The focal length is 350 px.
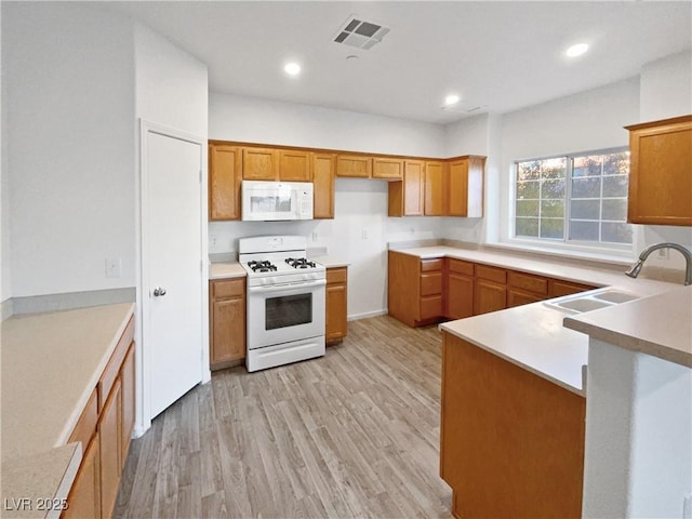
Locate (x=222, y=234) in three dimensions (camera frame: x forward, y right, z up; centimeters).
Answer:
(385, -138, 28)

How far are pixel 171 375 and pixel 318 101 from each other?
128 inches

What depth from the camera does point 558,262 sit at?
12.7 ft

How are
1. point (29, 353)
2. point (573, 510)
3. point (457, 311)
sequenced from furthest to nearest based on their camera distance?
point (457, 311), point (29, 353), point (573, 510)

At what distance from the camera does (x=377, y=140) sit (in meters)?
4.68

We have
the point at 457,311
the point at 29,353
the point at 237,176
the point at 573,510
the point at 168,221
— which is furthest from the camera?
the point at 457,311

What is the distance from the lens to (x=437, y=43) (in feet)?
8.72

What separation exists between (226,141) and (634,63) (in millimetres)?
3824

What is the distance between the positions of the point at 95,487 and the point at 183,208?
1.93m

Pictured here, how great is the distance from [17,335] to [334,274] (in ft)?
8.74

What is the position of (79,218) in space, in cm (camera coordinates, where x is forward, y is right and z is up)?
(212, -163, 25)

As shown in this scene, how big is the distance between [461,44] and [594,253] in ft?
8.64

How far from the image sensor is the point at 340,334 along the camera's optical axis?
3.96m

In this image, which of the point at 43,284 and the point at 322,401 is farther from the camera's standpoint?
the point at 322,401

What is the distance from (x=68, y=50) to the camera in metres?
2.06

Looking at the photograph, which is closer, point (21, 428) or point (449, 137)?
point (21, 428)

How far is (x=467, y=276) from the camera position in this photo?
4.29 m

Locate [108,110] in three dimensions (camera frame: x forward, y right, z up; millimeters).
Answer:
(2164, -1482, 928)

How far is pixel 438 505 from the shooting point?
1.84 meters

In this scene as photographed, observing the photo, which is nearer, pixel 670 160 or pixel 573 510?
pixel 573 510

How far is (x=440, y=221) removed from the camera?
5.46 metres

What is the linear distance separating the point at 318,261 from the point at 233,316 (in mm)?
1201

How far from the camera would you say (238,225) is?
3926 millimetres
